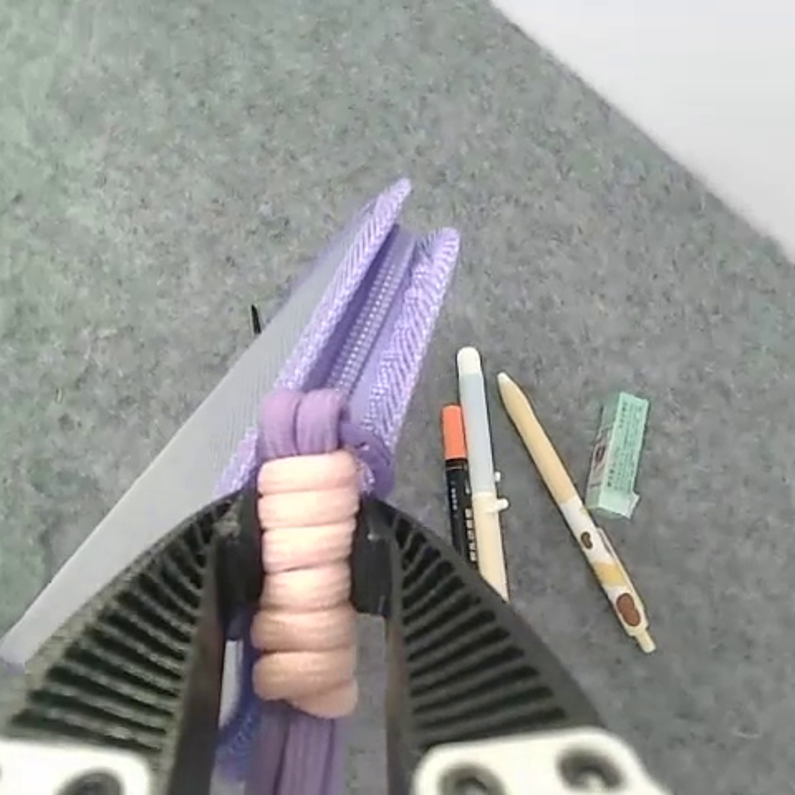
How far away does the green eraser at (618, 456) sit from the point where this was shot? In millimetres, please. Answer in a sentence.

The distance from the camera to the green eraser at (618, 456) is 349mm.

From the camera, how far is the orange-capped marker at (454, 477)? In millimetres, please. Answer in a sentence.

The orange-capped marker at (454, 477) sits 341mm from the camera.

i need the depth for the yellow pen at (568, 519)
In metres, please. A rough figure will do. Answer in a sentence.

The depth of the yellow pen at (568, 519) is 0.35m.

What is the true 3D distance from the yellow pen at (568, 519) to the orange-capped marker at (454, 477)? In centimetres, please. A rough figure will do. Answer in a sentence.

The direct distance between the yellow pen at (568, 519) and the orange-capped marker at (454, 477) works out to 6cm.

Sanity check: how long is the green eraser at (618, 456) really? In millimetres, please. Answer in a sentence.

At its longest, the green eraser at (618, 456) measures roughly 60mm.

